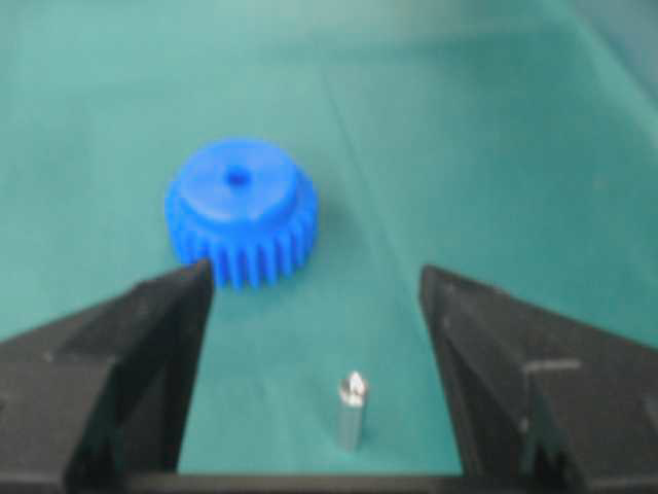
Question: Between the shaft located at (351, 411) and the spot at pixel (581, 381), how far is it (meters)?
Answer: about 0.182 m

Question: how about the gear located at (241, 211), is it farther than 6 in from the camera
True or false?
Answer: true

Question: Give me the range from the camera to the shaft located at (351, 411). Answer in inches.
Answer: about 10.4 in

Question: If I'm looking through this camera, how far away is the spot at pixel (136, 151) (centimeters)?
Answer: about 41.5 cm

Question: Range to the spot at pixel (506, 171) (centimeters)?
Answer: about 40.8 cm

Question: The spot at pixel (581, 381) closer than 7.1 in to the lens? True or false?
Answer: true

